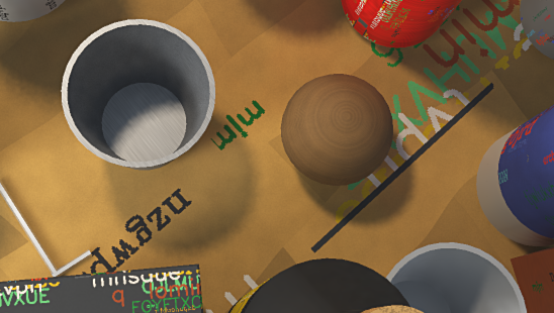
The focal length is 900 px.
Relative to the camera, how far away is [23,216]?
54.1 cm

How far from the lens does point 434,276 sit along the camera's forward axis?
53.8 cm

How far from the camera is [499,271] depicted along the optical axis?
48.0cm

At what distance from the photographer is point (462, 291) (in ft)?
1.741

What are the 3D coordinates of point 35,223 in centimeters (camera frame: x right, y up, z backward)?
(-14.7, -4.1, -54.3)

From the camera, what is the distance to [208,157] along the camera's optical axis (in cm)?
56.3

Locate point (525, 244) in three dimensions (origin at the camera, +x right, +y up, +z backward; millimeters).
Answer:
(156, -56, -572)

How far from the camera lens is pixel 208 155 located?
0.563 meters

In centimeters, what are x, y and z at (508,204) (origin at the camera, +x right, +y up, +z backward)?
(13.5, -2.8, -53.3)

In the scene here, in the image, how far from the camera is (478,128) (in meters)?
0.585

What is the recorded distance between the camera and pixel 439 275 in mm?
533

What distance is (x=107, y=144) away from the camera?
21.72 inches
